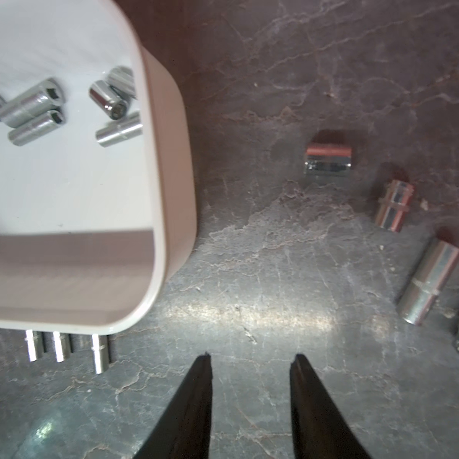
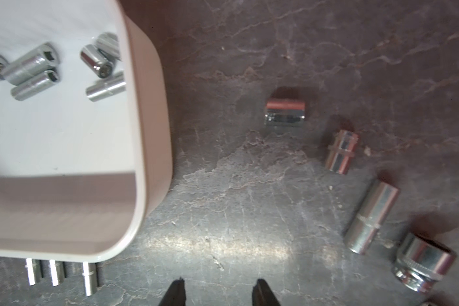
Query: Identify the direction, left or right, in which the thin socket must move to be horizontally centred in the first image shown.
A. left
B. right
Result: B.
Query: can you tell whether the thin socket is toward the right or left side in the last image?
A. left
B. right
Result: A.
